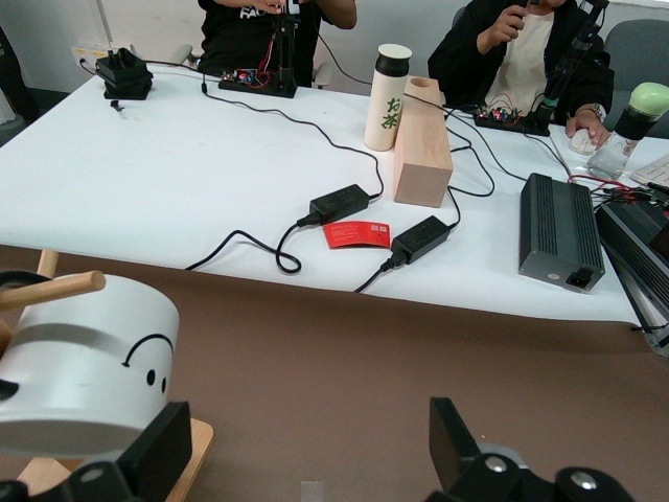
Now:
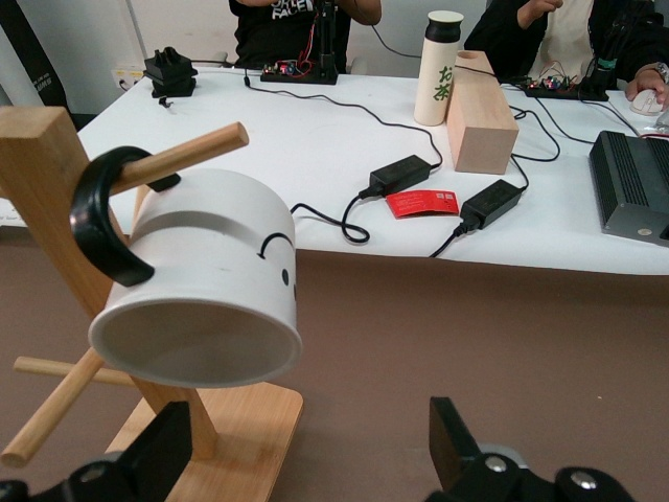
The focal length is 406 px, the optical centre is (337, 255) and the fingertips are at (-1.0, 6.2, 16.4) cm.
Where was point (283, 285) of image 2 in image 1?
[146, 387]
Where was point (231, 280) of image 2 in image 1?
[89, 396]
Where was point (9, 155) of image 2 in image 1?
out of view
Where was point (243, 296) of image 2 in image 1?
[97, 410]
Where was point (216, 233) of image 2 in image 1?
[84, 348]
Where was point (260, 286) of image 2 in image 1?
[118, 396]
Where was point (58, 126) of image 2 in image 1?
out of view
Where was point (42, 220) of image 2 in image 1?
out of view
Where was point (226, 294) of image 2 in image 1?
[81, 410]
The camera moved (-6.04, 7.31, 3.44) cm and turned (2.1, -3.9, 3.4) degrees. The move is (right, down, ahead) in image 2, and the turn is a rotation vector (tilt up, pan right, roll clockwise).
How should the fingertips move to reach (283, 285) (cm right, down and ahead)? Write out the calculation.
In image 1: (146, 387)
Lens distortion: small
Corrected for the turn = (146, 387) rotated by (-2.1, 3.9, -3.4) degrees = (185, 410)
Parallax in y = 410 - 285 = 125 px
Pixels from centre = 410 - 255 = 155 px
Depth = (focal length * move down - pixels from centre * move ahead) / parallax = (406 * 7.31 - 155 * 3.44) / 125 = (2967.86 - 533.2) / 125 = 2434.66 / 125 = 19.5 cm
Right of the camera = (x - centre x) * depth / focal length = (283 - 337) * 19.5 / 406 = -2.6 cm
Down from the camera = (y - centre y) * depth / focal length = (285 - 255) * 19.5 / 406 = 1.4 cm
Offset = (right, down, depth) - fingertips = (-2.6, 1.4, 19.5) - (-1.0, 6.2, 16.4) = (-1.6, -4.8, 3.1) cm
Is that point where the fingertips would close? no
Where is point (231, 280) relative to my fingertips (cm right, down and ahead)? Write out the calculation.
In image 1: (89, 396)
Lens distortion: small
Corrected for the turn = (89, 396) rotated by (-2.1, 3.9, -3.4) degrees = (131, 421)
Parallax in y = 421 - 280 = 141 px
Pixels from centre = 421 - 255 = 166 px
Depth = (focal length * move down - pixels from centre * move ahead) / parallax = (406 * 7.31 - 166 * 3.44) / 141 = (2967.86 - 571.04) / 141 = 2396.82 / 141 = 17.0 cm
Right of the camera = (x - centre x) * depth / focal length = (231 - 337) * 17.0 / 406 = -4.4 cm
Down from the camera = (y - centre y) * depth / focal length = (280 - 255) * 17.0 / 406 = 1.0 cm
Offset = (right, down, depth) - fingertips = (-4.4, 1.0, 17.0) - (-1.0, 6.2, 16.4) = (-3.4, -5.2, 0.6) cm
Is that point where the fingertips would close? no
